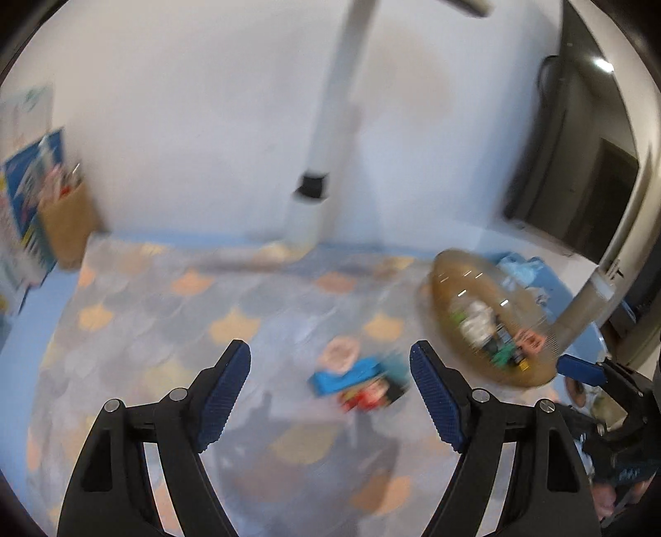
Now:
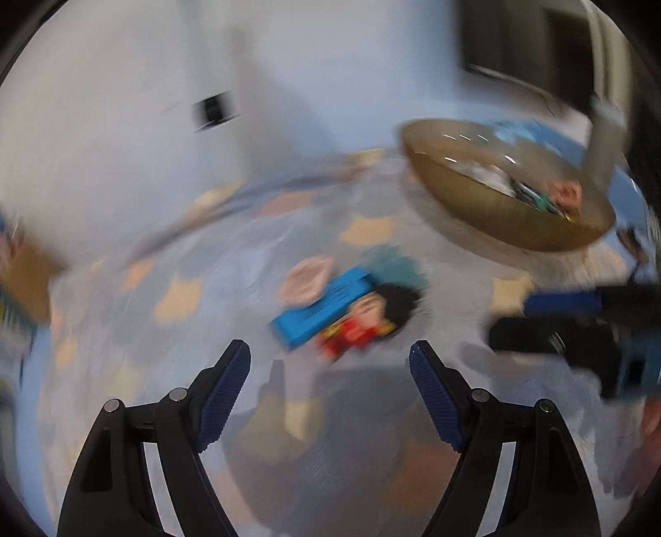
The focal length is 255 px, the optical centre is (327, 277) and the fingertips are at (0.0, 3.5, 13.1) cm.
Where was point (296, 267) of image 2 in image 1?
[334, 342]
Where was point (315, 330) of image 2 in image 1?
[338, 390]
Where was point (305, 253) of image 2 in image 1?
[340, 332]
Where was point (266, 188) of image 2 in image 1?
[324, 263]
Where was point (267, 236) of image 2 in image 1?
[318, 308]
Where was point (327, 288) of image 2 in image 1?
[352, 367]
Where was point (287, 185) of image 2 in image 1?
[340, 267]
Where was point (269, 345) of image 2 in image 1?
[303, 391]
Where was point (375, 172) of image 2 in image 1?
[402, 278]
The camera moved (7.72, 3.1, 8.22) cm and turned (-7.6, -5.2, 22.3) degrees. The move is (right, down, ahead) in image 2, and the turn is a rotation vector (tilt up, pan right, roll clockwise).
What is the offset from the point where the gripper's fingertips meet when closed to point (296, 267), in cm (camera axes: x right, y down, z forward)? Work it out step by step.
In image 1: (334, 342)
Lens distortion: small
With the camera's turn undone = (334, 342) rotated by (7.6, 5.2, -22.3) degrees = (374, 296)
Shift in x = 374 - 296 = 78 px
Pixels from centre = 374 - 327 = 47 px
Depth = (focal length * move right - pixels from centre * move ahead) / shift = (255 * 7.72 - 47 * 8.22) / 78 = (1968.6 - 386.34) / 78 = 1582.26 / 78 = 20.3 cm
Right of the camera = (x - centre x) * depth / focal length = (296 - 327) * 20.3 / 255 = -2.5 cm
Down from the camera = (y - centre y) * depth / focal length = (267 - 277) * 20.3 / 255 = -0.8 cm
Offset = (right, down, depth) - fingertips = (-2.5, -0.8, 20.3) - (0.0, 3.5, 13.1) = (-2.5, -4.3, 7.2) cm
Between the fingers? no
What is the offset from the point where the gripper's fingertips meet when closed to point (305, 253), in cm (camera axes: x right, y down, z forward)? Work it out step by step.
In image 1: (340, 332)
Lens distortion: small
With the camera's turn undone = (340, 332) rotated by (7.6, 5.2, -22.3) degrees = (376, 285)
Shift in x = 376 - 305 = 71 px
Pixels from centre = 376 - 327 = 49 px
Depth = (focal length * move right - pixels from centre * move ahead) / shift = (255 * 7.72 - 49 * 8.22) / 71 = (1968.6 - 402.78) / 71 = 1565.82 / 71 = 22.1 cm
Right of the camera = (x - centre x) * depth / focal length = (305 - 327) * 22.1 / 255 = -1.9 cm
Down from the camera = (y - centre y) * depth / focal length = (253 - 277) * 22.1 / 255 = -2.1 cm
Offset = (right, down, depth) - fingertips = (-1.9, -2.1, 22.1) - (0.0, 3.5, 13.1) = (-1.9, -5.6, 9.0) cm
Between the fingers? no
